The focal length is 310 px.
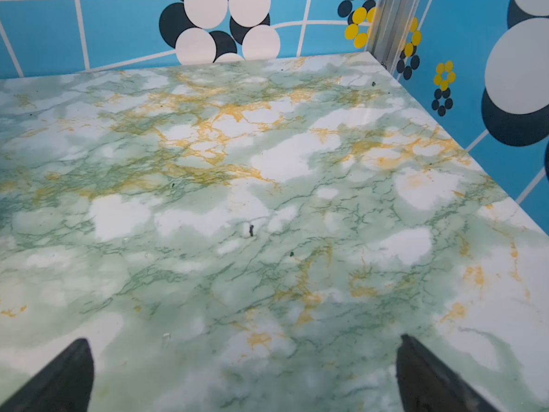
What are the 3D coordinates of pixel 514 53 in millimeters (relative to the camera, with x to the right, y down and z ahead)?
(222, -136, 303)

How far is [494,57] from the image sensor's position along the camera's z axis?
321 mm

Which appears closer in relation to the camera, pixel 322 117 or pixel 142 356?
pixel 142 356

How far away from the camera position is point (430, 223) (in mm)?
243

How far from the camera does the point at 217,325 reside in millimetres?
183

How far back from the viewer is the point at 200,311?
0.186 meters

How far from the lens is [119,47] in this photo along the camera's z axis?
0.373 meters

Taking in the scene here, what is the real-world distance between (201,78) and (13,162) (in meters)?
0.205

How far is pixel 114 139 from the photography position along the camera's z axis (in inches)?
10.73

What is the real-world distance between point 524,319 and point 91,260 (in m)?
0.268

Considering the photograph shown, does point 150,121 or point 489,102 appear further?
point 489,102

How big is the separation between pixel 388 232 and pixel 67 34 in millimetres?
418

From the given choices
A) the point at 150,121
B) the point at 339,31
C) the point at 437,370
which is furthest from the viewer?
the point at 339,31

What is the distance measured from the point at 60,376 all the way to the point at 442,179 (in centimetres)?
28.1

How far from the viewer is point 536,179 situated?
30.5cm

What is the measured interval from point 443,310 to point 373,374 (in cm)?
6.1

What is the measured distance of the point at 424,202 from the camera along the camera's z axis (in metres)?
0.256

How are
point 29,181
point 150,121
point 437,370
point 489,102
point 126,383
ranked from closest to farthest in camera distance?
1. point 437,370
2. point 126,383
3. point 29,181
4. point 150,121
5. point 489,102

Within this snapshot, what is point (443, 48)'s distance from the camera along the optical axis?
14.83 inches

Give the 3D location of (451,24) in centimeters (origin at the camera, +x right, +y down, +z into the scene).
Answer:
(20.0, -19.6, 36.1)

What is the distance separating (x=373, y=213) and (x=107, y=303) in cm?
19.2

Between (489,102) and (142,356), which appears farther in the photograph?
(489,102)

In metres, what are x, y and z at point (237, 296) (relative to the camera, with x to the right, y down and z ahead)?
(-0.023, 0.051, 0.194)
